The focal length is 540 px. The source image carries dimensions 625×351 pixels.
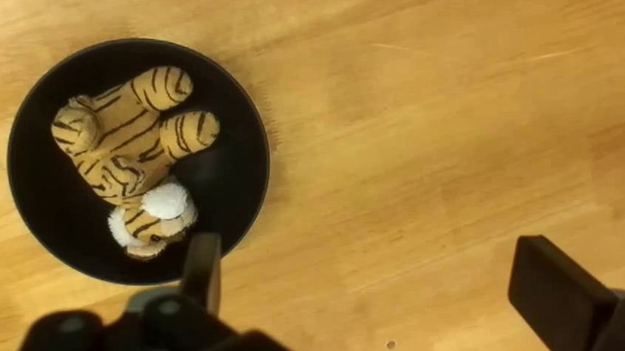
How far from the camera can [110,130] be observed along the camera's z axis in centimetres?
36.0

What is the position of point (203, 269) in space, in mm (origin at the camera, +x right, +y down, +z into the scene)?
(-27, 23, 131)

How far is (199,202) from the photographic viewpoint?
424mm

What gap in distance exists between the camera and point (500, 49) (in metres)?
0.468

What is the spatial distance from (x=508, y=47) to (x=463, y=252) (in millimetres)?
184

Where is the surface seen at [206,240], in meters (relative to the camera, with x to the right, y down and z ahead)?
(-0.029, 0.018, 0.146)

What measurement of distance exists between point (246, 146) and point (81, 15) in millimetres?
151

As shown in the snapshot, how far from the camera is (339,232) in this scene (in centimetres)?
48.0

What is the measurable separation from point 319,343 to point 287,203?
5.64 inches

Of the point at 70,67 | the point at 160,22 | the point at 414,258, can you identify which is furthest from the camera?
the point at 414,258

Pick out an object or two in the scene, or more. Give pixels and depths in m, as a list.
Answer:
- black bowl [239,178]: 0.407 m
- tiger plushy [124,140]: 0.366 m
- table [415,111]: 0.466 m

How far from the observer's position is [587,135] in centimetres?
51.2

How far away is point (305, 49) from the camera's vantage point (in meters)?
0.429

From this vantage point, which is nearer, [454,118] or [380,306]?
[454,118]

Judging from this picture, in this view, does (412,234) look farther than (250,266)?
Yes

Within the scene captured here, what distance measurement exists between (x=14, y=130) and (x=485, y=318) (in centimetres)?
44.6

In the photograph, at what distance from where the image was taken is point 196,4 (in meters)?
0.399

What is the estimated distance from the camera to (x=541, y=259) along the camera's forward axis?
0.488 ft
